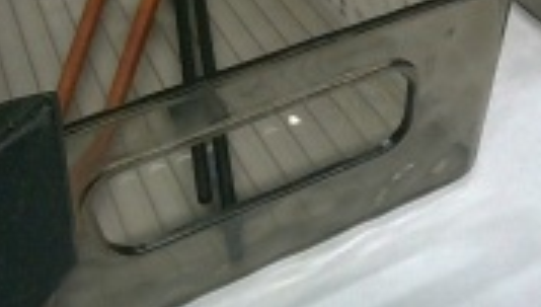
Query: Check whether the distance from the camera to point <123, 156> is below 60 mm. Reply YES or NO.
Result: NO.
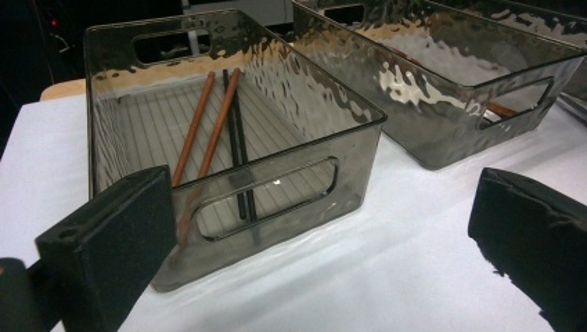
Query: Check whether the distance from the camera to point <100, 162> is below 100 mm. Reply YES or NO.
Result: NO.
